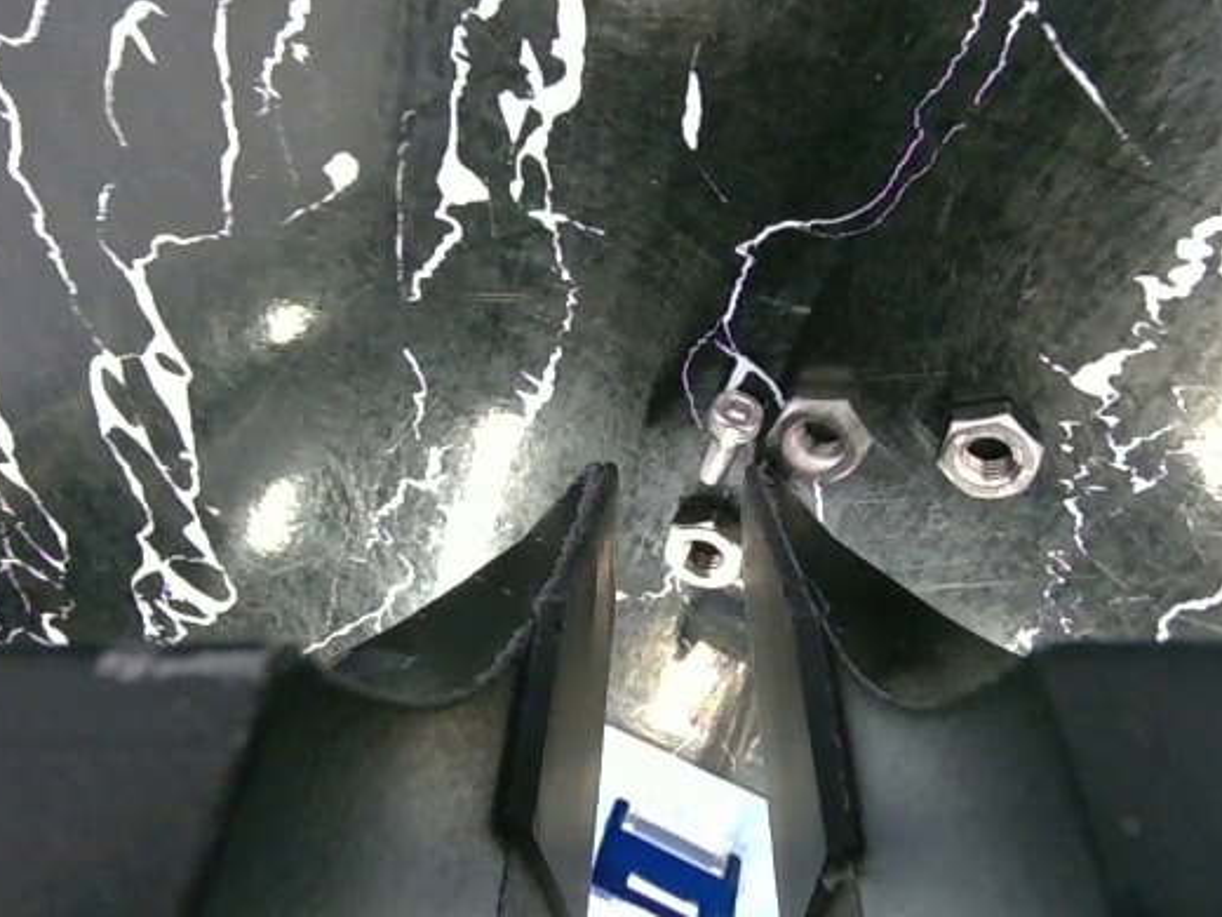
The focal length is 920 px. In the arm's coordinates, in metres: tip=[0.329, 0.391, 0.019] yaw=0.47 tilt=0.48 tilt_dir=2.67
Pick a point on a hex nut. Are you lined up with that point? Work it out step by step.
Hex nut: at (990, 459)
Where the gripper would land: (690, 458)
Gap right in the picture: about 0.048 m
Gap up in the picture: about 0.008 m
Picture right, in the arm's axes = (cos(yaw), sin(yaw)) = (cos(0.47), sin(0.47)) = (0.892, 0.453)
Picture up, in the arm's axes = (-sin(yaw), cos(yaw)) = (-0.453, 0.892)
Move = gap right * picture right + gap up * picture up = 0.048 * (0.892, 0.453) + 0.008 * (-0.453, 0.892) = (0.039, 0.029) m
Goal = tip + move = (0.329, 0.391) + (0.039, 0.029) = (0.368, 0.420) m
Distance to move = sqrt(0.039^2 + 0.029^2) = 0.049 m
Lined up (within 0.02 m)? 0.049 >= 0.02, so no
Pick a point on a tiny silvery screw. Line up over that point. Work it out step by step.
Tiny silvery screw: at (734, 422)
Where the gripper would land: (690, 458)
Gap right in the picture: about 0.009 m
Gap up in the picture: about 0.010 m
Picture right, in the arm's axes = (cos(yaw), sin(yaw)) = (cos(0.47), sin(0.47)) = (0.892, 0.453)
Picture up, in the arm's axes = (-sin(yaw), cos(yaw)) = (-0.453, 0.892)
Move = gap right * picture right + gap up * picture up = 0.009 * (0.892, 0.453) + 0.010 * (-0.453, 0.892) = (0.003, 0.013) m
Goal = tip + move = (0.329, 0.391) + (0.003, 0.013) = (0.332, 0.404) m
Distance to move = sqrt(0.003^2 + 0.013^2) = 0.013 m
Lined up already (within 0.02 m)? 0.013 < 0.02, so yes
